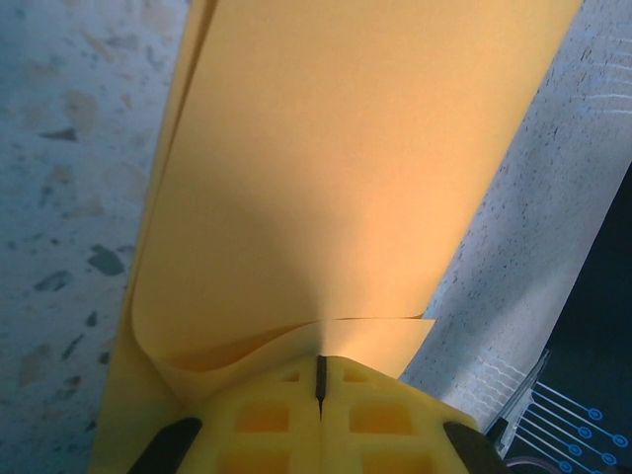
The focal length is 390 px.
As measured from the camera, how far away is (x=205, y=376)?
2.70 inches

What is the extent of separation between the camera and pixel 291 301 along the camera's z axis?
0.078 metres

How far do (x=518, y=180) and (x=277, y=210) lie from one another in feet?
0.437

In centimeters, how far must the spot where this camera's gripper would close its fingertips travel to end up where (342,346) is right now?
1.1

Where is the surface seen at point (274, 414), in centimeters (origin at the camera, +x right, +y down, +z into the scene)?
(-0.8, 3.2, 7.0)

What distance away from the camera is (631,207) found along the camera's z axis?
526mm

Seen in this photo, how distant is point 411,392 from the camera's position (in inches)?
2.79

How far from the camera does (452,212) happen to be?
120 millimetres

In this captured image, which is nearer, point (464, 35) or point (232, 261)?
point (232, 261)

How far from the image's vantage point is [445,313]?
0.156 m

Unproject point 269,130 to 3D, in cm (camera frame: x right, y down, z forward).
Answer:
(-0.7, -1.6, 5.8)

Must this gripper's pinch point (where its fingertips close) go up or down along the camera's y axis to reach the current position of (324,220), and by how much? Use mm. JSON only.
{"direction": "up", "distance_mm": 37}

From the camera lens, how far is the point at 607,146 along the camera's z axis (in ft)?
0.957

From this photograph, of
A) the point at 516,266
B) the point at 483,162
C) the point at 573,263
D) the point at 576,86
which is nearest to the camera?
the point at 483,162

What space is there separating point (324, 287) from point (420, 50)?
5.3 centimetres

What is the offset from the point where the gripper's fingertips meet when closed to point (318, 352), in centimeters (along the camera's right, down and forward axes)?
(-0.1, -0.6, 0.1)

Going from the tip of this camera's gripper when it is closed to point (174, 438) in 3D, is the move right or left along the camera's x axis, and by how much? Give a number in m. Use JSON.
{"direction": "left", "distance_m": 0.022}

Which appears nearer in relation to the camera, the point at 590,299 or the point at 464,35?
the point at 464,35

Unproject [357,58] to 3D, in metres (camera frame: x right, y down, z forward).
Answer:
(0.007, -0.030, 0.065)

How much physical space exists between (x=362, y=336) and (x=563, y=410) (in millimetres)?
666

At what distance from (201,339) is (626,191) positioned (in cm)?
65.2

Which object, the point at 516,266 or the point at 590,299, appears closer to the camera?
the point at 516,266

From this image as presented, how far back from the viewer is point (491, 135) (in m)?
0.118

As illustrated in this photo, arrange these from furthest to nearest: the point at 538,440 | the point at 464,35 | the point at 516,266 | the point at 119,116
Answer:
1. the point at 538,440
2. the point at 516,266
3. the point at 464,35
4. the point at 119,116

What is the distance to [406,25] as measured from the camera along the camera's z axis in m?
0.070

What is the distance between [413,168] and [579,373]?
2.169 ft
